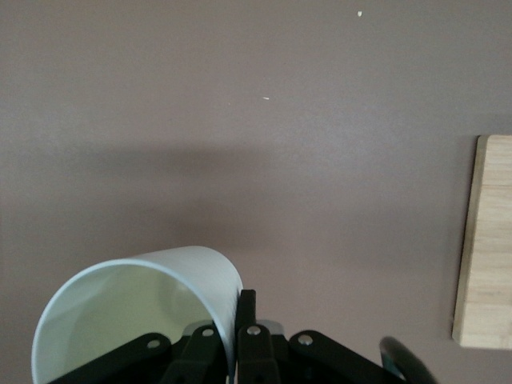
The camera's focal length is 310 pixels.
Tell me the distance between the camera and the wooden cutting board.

0.343 meters

